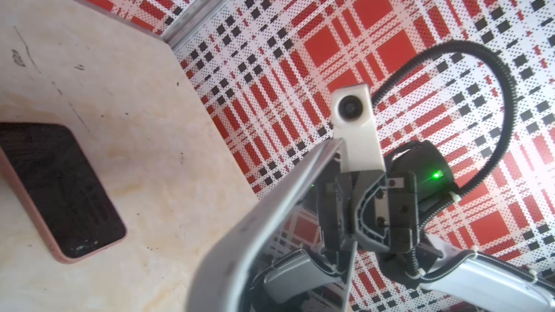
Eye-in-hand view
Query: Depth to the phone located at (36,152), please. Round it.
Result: 26 centimetres
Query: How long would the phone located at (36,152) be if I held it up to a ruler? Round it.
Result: 15 centimetres
